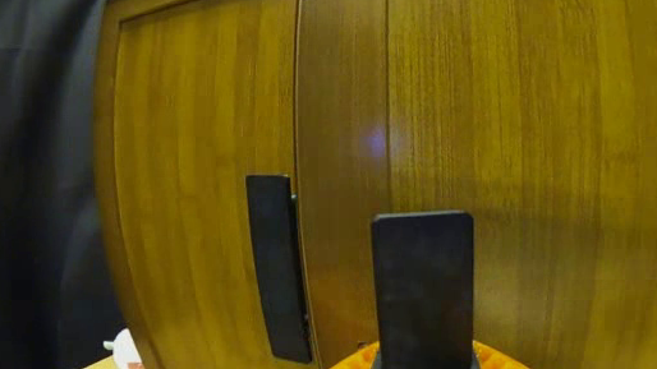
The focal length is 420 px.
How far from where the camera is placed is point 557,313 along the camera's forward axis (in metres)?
0.168

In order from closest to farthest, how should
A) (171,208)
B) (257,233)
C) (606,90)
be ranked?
(606,90), (257,233), (171,208)

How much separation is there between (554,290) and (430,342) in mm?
89

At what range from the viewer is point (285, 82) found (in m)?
0.279

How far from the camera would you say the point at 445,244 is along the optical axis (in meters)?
0.116

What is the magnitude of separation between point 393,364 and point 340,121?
3.90 inches

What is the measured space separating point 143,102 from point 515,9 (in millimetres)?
310

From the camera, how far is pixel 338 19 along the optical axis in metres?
0.145

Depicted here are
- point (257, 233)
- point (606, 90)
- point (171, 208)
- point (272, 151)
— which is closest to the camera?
point (606, 90)

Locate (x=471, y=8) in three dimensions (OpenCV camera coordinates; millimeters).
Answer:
(55, -81, 144)

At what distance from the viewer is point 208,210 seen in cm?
32.4

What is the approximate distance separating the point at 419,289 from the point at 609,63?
0.467ft

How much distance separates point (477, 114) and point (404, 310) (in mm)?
91

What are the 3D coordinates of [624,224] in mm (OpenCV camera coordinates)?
(140, 25, 159)

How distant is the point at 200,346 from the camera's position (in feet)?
1.211

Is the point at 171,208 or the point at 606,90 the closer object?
the point at 606,90

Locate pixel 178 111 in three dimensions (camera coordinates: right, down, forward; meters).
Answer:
(-0.128, -0.065, 0.323)

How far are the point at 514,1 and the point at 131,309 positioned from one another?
463 millimetres

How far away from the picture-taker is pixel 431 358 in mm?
116

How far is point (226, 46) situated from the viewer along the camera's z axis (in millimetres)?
297

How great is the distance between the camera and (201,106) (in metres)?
0.313

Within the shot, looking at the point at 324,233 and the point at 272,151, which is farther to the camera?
the point at 272,151

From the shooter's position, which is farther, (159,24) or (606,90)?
(159,24)
